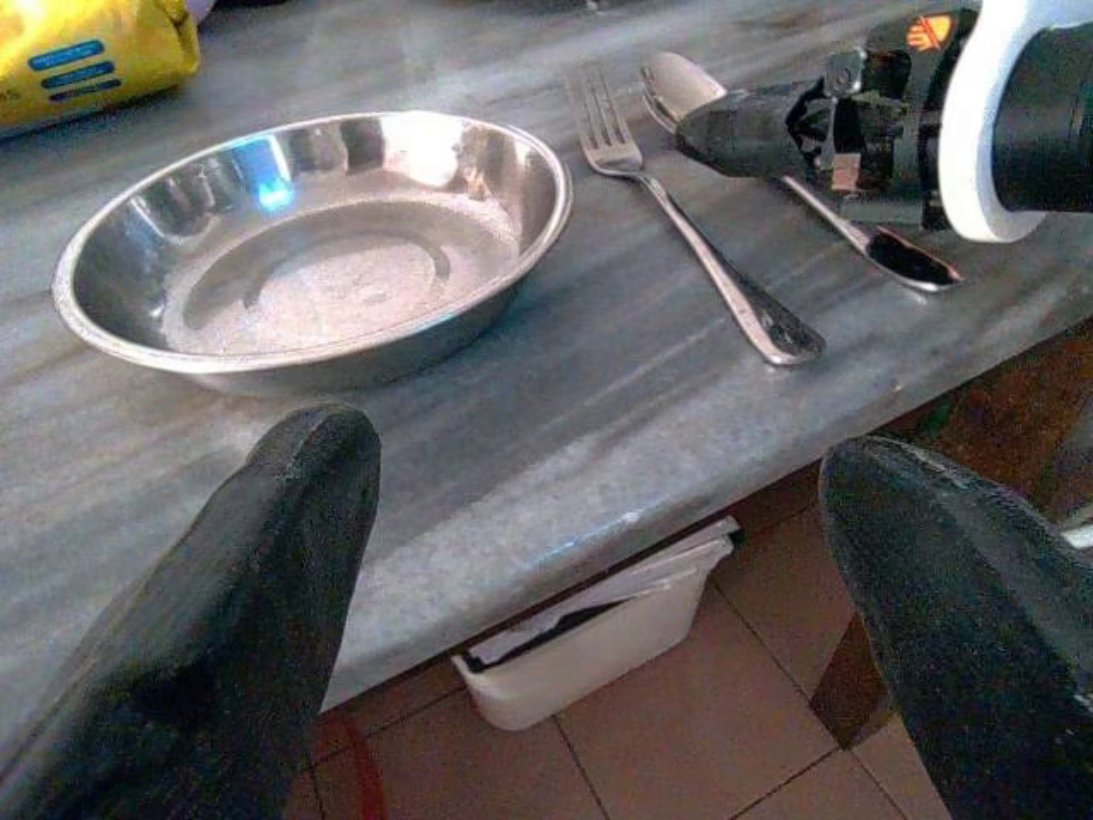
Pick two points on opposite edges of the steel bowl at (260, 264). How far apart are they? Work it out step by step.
Physical size: about 15.4 cm
Endpoints: (54, 299), (568, 214)
Size in the image = sqrt((568 - 54)^2 + (299 - 214)^2) = 521 px
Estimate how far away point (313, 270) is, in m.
0.251
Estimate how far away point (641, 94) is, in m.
0.345
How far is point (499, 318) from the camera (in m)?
0.227
